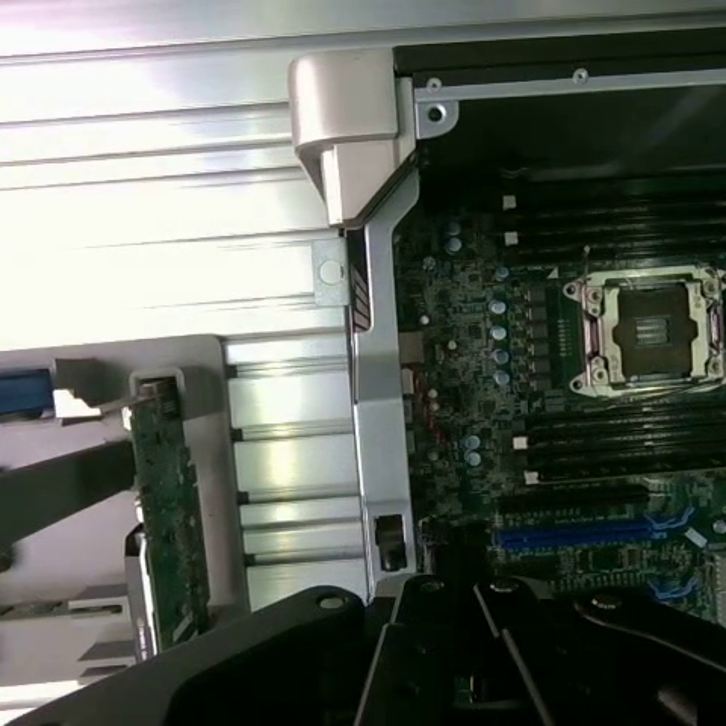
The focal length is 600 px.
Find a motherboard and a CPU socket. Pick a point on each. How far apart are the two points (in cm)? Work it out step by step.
Motherboard: pixel (645, 363), depth ≈ 35.0 cm
CPU socket: pixel (652, 321), depth ≈ 35.0 cm
Gap across the image ≈ 2.5 cm
Depth gap = 35.0 - 35.0 = 0.0 cm
Straight-line distance = sqrt(gap across the image^2 + depth gap^2) = sqrt(2.5^2 + 0.0^2) = 2.5 cm
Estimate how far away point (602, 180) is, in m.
0.35
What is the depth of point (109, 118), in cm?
36.4
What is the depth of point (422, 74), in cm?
20.0
